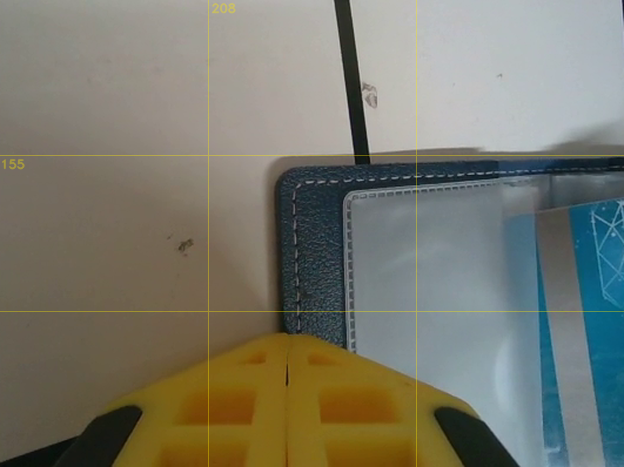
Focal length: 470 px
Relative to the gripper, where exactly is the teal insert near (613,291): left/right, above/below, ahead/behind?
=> 7.7 centimeters to the right / 0.2 centimeters up / 1.8 centimeters forward
